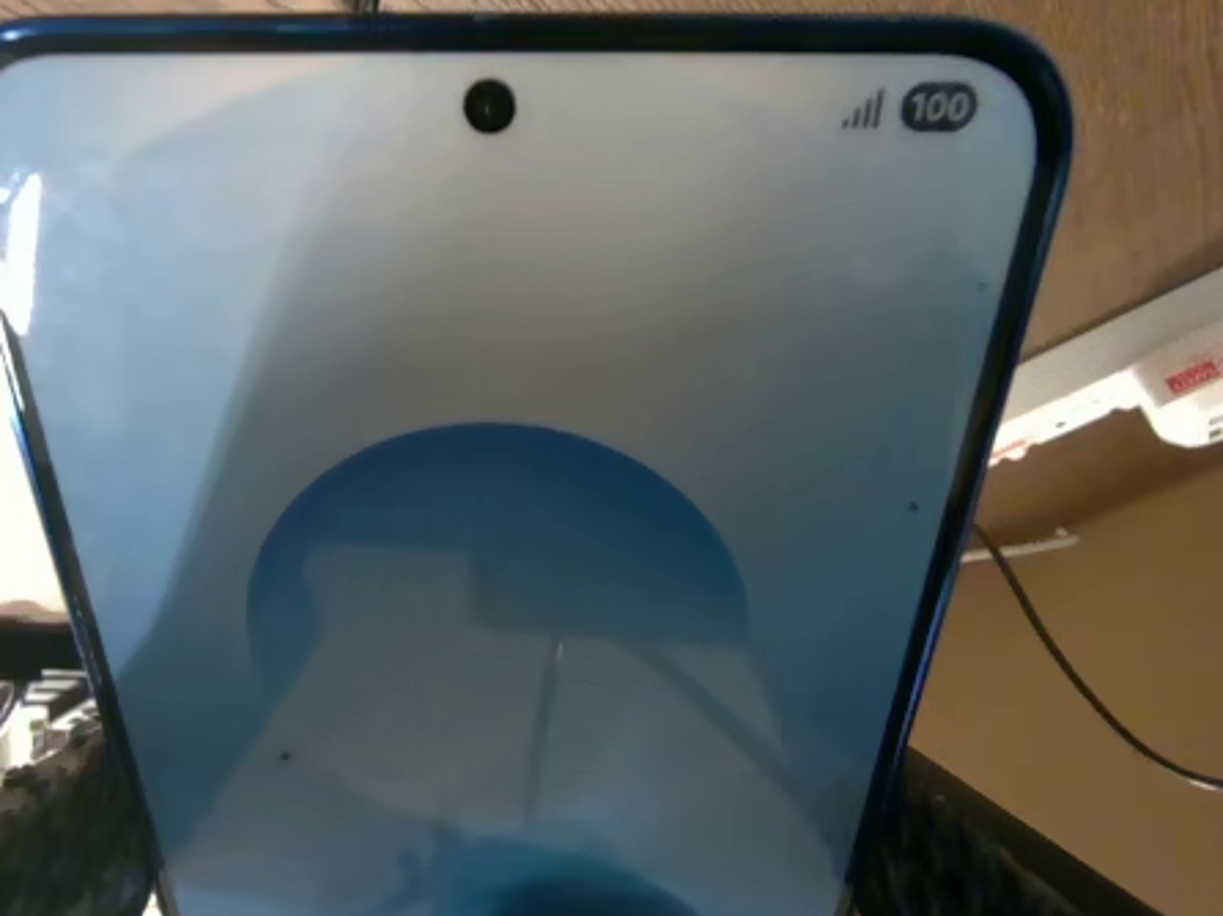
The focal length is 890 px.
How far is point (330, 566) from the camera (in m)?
0.075
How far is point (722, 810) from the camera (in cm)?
8.6
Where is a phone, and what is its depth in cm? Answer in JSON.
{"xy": [503, 308], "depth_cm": 6.5}
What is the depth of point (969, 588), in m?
0.786
